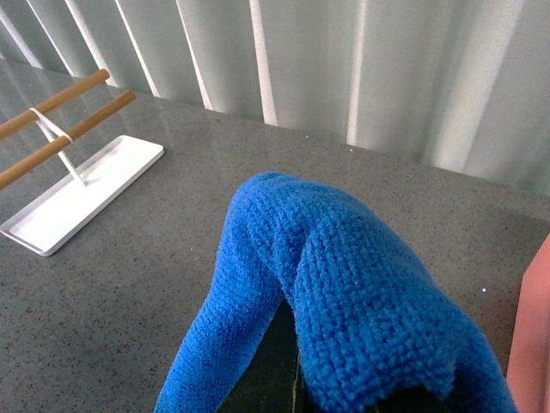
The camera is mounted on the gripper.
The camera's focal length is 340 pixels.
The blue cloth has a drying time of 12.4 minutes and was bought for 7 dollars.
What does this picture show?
A blue cloth is draped in the foreground over a speckled dark grey surface, with a white-based rack with wooden bars on the left, part of a pink object on the right and a pale pleated backdrop behind.

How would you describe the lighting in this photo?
Fairly even and soft

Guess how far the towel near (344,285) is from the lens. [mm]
around 65 mm

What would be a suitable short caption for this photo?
Blue towel near a wooden-barred rack

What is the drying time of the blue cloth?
The blue cloth's drying time is 12.4 minutes.

